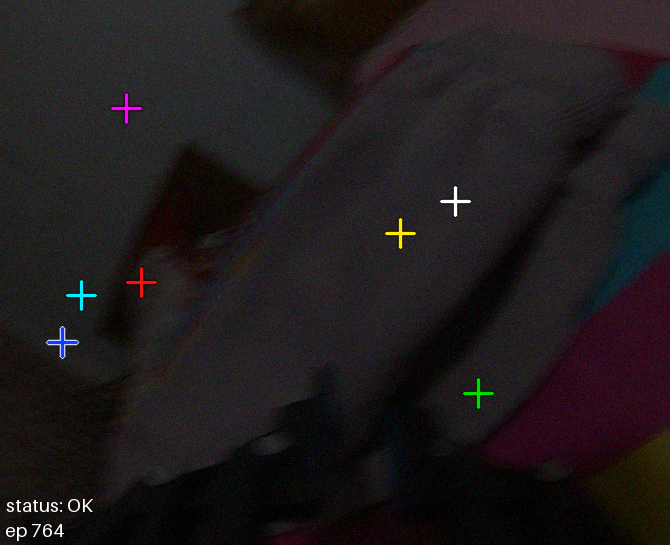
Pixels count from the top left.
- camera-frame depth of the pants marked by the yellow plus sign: 12.0 cm
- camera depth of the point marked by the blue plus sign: 197.1 cm
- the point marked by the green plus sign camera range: 10.4 cm
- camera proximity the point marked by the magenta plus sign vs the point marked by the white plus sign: The point marked by the white plus sign
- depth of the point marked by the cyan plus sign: 182.3 cm
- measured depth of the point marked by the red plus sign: 146.0 cm
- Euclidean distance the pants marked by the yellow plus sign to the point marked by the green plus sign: 6.1 cm
